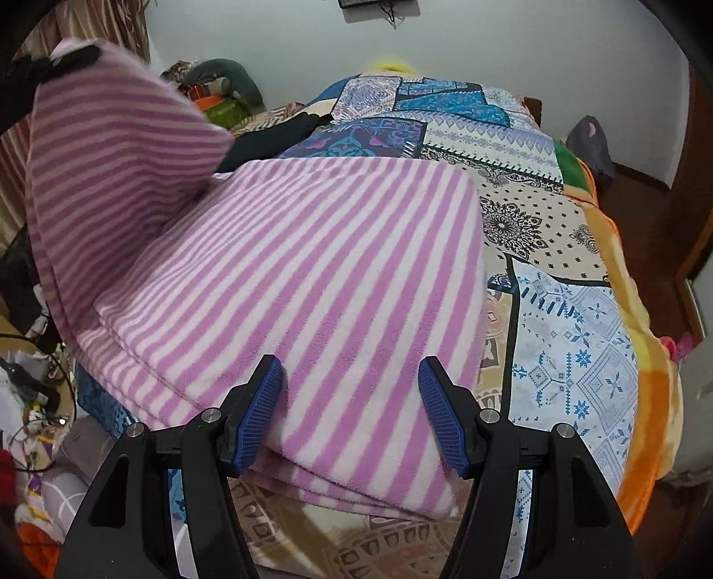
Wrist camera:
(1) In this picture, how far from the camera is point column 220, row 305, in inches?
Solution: 5.5
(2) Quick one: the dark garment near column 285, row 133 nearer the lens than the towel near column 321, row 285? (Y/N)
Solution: N
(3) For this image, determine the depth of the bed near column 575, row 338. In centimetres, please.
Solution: 15.3
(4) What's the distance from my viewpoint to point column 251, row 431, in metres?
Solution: 0.075
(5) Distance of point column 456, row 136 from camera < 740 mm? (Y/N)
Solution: Y
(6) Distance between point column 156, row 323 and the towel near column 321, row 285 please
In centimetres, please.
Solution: 10.5
